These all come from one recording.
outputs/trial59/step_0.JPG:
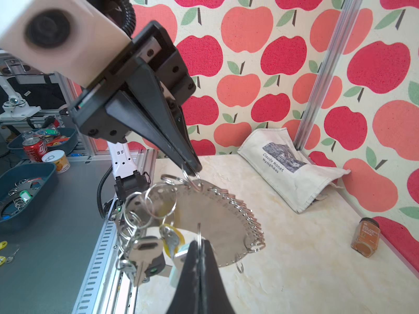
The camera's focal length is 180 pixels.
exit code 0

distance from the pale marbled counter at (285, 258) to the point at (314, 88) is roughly 67.0 cm
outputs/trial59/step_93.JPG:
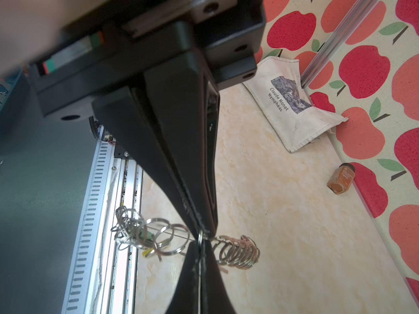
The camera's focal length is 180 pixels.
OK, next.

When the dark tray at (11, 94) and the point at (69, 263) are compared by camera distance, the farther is the dark tray at (11, 94).
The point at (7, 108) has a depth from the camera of 41.7 cm.
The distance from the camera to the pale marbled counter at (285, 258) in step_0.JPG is 50.3 cm.
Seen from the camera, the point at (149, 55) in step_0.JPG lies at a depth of 14.2 cm.
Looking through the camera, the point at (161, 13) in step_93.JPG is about 5.8 cm away.
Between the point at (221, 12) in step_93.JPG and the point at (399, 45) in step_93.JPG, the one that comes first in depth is the point at (221, 12) in step_93.JPG.
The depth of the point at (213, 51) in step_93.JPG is 7.8 cm.
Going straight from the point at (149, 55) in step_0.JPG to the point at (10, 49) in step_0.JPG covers 9.3 cm.
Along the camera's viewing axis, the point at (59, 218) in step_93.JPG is 38.9 cm out.
